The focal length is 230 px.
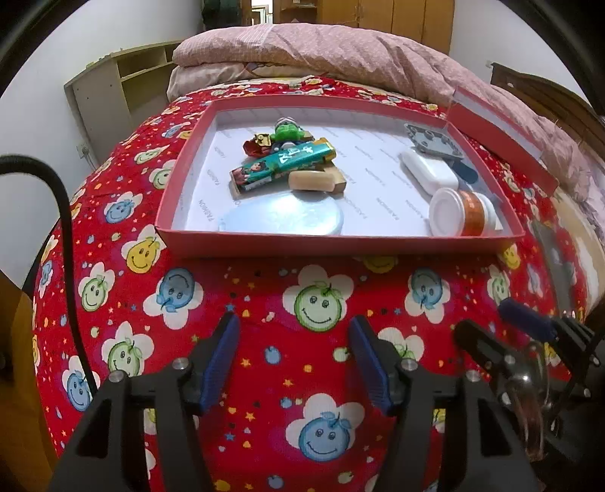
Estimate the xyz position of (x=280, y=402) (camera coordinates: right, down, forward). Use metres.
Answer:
(-0.006, 0.073, 0.102)

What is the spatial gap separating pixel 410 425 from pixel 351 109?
0.265m

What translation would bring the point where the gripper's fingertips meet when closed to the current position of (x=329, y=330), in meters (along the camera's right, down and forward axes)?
(0.020, 0.004, -0.010)

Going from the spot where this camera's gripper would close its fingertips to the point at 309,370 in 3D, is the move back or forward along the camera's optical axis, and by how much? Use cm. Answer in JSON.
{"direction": "back", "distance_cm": 2.0}

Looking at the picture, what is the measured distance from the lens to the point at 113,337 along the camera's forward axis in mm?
110

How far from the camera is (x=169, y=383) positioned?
63 mm

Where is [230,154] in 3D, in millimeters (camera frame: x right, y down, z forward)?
(-55, -92, 187)

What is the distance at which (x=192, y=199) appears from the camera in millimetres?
160

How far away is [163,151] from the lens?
0.190m

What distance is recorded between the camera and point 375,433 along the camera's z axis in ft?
0.305

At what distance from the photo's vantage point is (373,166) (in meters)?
0.186

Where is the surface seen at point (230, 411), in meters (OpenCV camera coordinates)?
(-0.033, 0.080, 0.099)

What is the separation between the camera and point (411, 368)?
7.1cm

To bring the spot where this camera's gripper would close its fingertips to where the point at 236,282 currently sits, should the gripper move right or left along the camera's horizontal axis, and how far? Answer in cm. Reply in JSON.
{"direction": "left", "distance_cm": 3.3}

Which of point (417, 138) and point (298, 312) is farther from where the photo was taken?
point (417, 138)

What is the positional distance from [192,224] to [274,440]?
0.144 meters

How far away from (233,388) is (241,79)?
74.3 centimetres

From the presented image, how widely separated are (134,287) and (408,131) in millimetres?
261

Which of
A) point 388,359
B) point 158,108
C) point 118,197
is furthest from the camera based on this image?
point 158,108

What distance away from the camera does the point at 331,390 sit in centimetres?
10.6

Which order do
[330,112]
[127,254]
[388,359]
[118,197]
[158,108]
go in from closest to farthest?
[388,359] < [127,254] < [118,197] < [330,112] < [158,108]

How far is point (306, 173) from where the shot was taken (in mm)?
143

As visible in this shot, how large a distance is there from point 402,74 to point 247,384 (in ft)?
2.631

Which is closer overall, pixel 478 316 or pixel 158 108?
pixel 478 316

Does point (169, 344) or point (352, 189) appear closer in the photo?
point (169, 344)

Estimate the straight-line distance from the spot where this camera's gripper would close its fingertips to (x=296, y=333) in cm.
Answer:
1.2

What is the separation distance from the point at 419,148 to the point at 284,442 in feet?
0.784
